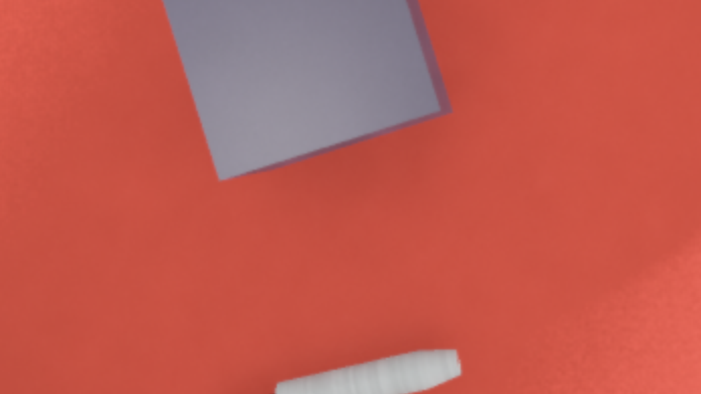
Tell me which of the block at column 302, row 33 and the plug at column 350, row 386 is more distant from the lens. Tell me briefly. The plug, by depth.
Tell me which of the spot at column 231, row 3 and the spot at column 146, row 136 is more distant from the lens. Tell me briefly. The spot at column 146, row 136, by depth.
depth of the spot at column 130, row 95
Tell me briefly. Looks like 208 mm.
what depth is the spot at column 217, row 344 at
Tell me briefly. Depth: 209 mm.
